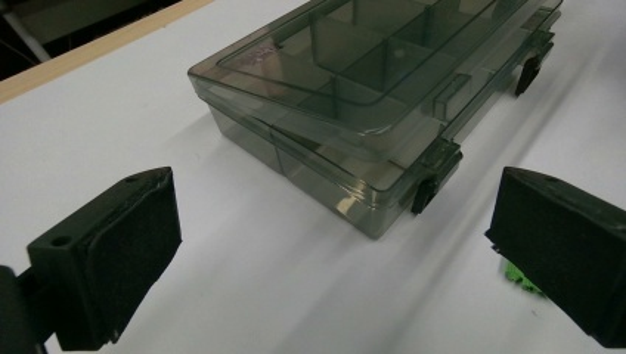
Give the depth of the point at (167, 71) relative to the camera. Measure in inches. A rough figure will do.
11
What distance separates the point at (28, 106) from the camera? Measure in inches. A rough figure will do.
10
Any idea how far the point at (393, 294) is from the point at (327, 219)? Measure in inches. A rough figure will do.
2
the camera and the point at (393, 294) more than 11 inches apart?
no
Is the point at (389, 316) nearer than 2.4 inches to the camera or not?
no
Tell me which of the point at (437, 285) and the point at (589, 211) sits nearer to the lens.
point at (589, 211)
So how far away from us is the point at (327, 219) in this picture? Measure in inches. A rough figure will do.
7
